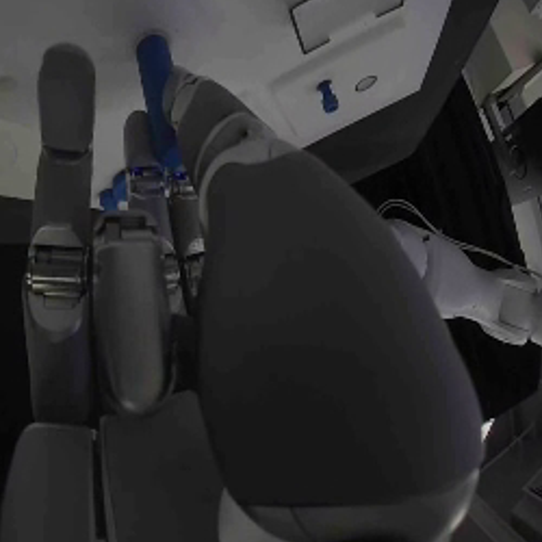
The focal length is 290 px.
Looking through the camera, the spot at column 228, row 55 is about 151 mm away.
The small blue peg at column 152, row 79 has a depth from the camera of 107 mm.
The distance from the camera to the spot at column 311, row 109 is 251 mm.
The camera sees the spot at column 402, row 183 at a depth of 1331 mm.
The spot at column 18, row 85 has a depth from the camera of 90 mm.
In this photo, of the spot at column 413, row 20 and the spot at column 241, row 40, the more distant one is the spot at column 413, row 20.
